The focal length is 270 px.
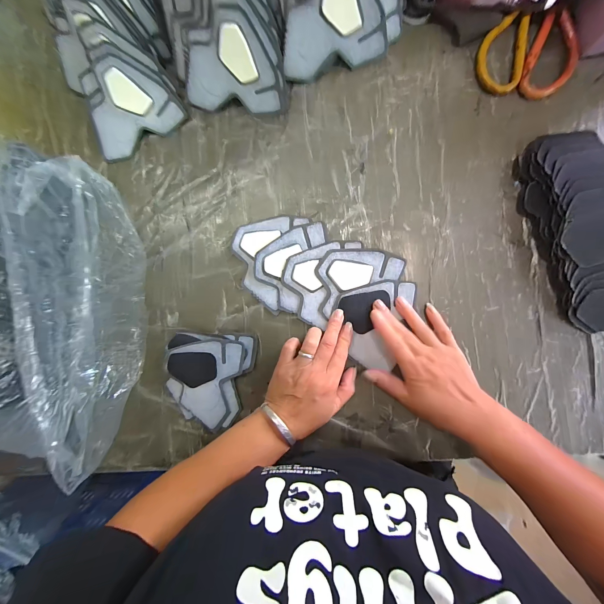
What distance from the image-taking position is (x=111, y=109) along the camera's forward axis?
36.9 cm

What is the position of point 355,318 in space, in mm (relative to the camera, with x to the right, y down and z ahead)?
(69, 22, 352)

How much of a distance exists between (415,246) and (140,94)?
409 millimetres

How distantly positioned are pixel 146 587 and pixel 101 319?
32.0 cm

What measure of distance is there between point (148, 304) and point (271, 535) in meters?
0.32

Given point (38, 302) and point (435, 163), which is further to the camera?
point (435, 163)

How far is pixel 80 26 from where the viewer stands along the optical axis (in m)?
0.33

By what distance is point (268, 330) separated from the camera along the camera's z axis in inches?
14.57

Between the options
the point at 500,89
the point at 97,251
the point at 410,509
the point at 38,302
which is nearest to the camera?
the point at 410,509

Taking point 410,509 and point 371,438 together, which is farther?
point 371,438

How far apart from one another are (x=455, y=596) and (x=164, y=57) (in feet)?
2.02

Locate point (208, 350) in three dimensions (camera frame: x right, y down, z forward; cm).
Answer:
(-12.0, 6.2, 35.1)

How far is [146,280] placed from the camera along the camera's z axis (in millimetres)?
385

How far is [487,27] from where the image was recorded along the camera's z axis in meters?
0.32

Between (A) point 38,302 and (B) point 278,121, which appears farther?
(B) point 278,121

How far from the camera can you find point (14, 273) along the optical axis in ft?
0.91

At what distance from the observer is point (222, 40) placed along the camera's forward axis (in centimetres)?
31.5

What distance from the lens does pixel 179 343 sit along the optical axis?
36.2 centimetres

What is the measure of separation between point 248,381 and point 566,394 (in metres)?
0.40

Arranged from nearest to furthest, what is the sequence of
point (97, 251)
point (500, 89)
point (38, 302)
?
1. point (38, 302)
2. point (500, 89)
3. point (97, 251)

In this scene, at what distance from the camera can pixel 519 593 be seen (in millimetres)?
169

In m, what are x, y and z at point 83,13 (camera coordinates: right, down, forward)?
(-0.253, -0.333, 0.317)

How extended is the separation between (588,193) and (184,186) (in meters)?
0.48
